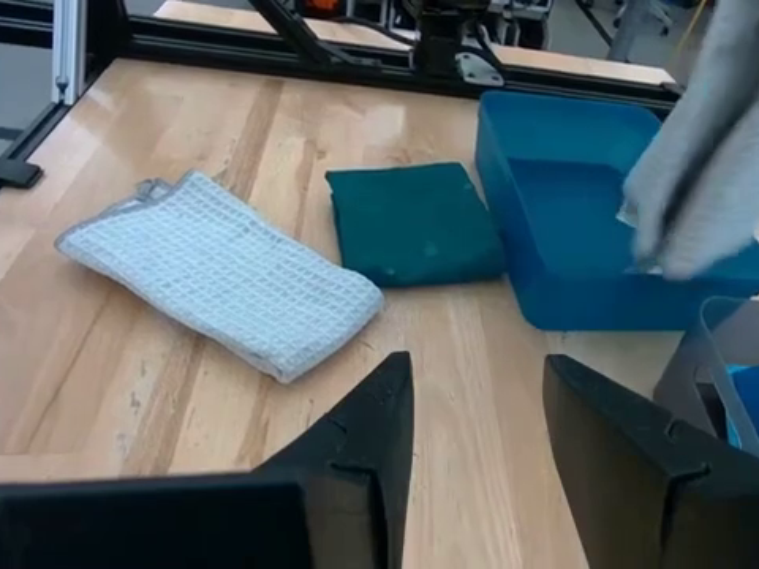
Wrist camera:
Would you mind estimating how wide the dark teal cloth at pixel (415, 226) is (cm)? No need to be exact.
~12 cm
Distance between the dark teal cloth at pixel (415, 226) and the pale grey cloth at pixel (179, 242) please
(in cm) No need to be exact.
~17 cm
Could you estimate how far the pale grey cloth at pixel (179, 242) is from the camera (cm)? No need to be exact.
~36 cm
